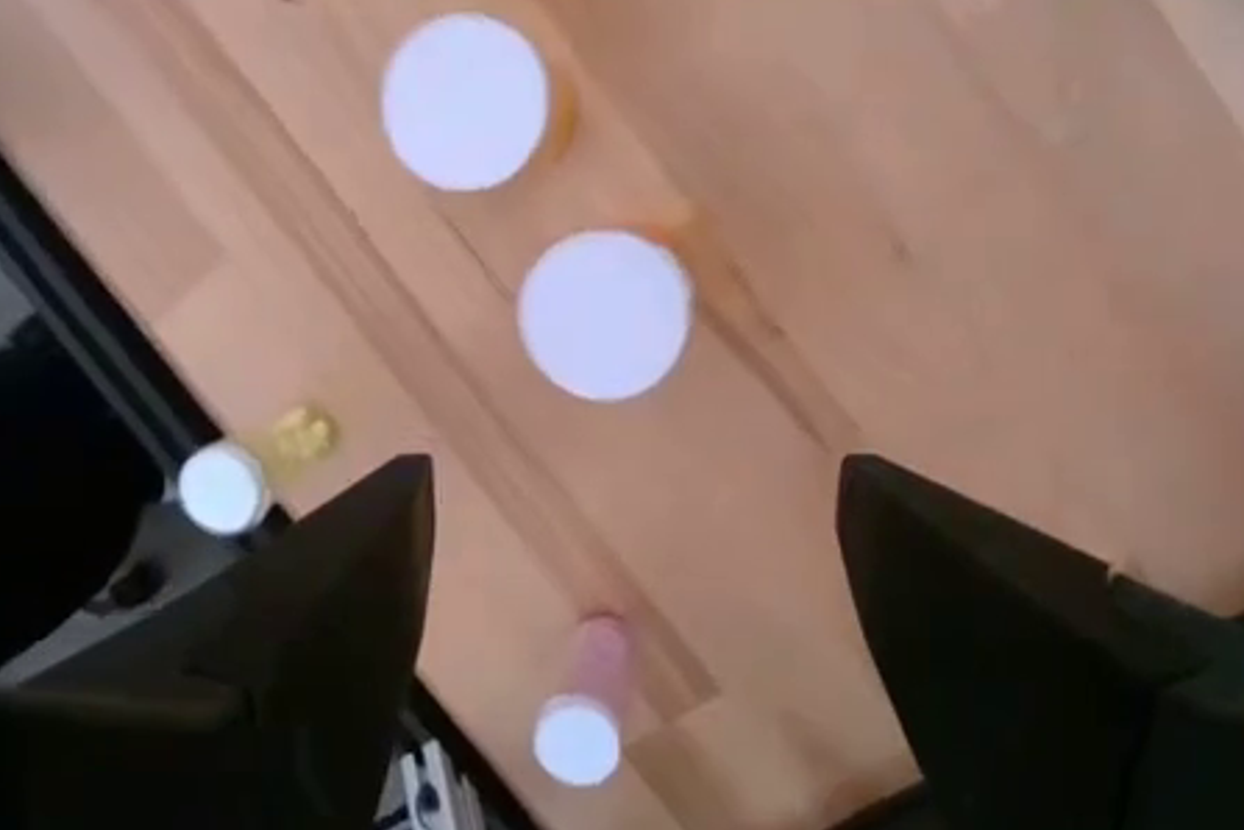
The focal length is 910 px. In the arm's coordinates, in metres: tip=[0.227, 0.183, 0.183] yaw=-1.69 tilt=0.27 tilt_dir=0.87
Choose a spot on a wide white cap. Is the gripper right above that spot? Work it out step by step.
Wide white cap: pixel (466, 84)
Going straight down, the gripper lands at: (742, 271)
Gap right in the image ≈ -0.068 m
Gap up in the image ≈ 0.055 m
Image right, in the arm's axes = (cos(yaw), sin(yaw)) = (cos(-1.69), sin(-1.69)) = (-0.119, -0.993)
Image up, in the arm's axes = (-sin(yaw), cos(yaw)) = (0.993, -0.119)
Move = gap right × image right + gap up × image up = -0.068 × (-0.119, -0.993) + 0.055 × (0.993, -0.119) = (0.063, 0.061) m
New position = tip + move = (0.227, 0.183) + (0.063, 0.061) = (0.290, 0.244) m
Length of the move = √(0.063² + 0.061²) = 0.088 m
Lined up (within 0.02 m)? 0.088 ≥ 0.02, so no
